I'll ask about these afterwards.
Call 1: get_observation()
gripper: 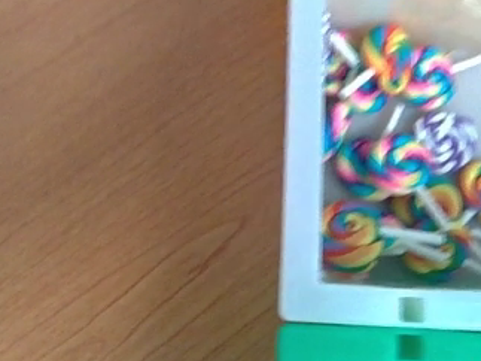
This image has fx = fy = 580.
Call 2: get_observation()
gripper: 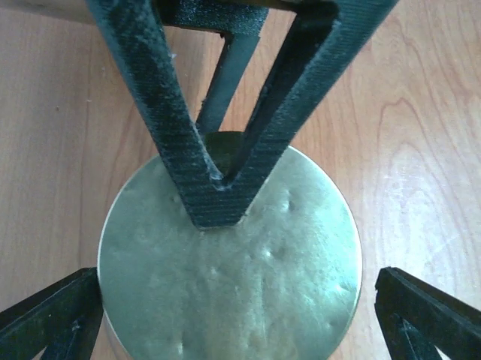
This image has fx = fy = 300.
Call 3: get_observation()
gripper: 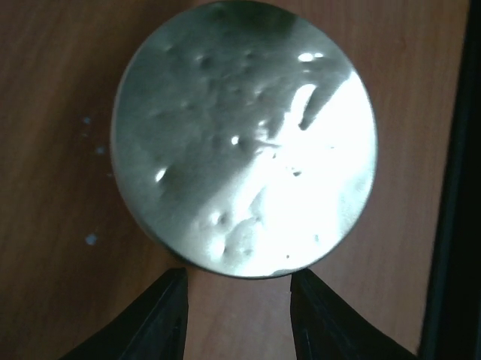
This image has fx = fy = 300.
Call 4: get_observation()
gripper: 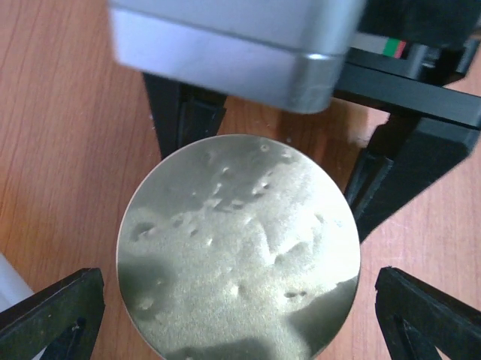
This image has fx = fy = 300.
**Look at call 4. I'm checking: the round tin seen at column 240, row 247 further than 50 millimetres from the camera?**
yes

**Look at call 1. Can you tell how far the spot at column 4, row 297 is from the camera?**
approx. 235 millimetres

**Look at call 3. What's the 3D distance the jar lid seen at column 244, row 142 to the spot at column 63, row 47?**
approx. 117 millimetres

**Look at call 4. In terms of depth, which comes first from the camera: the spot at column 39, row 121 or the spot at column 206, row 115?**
the spot at column 206, row 115

